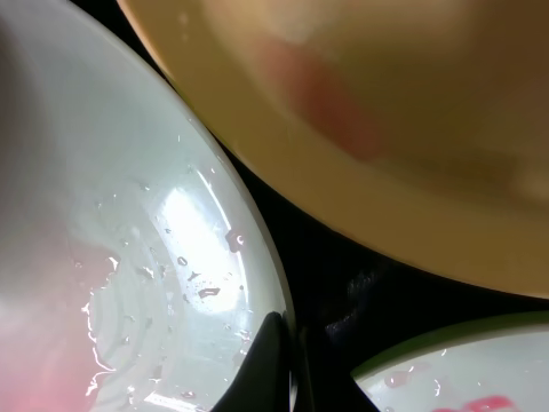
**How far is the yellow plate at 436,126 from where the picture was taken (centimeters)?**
Close to 8.7cm.

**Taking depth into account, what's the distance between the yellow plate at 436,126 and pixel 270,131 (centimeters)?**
Close to 4.0cm.

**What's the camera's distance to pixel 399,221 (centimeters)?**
Close to 9.2cm.

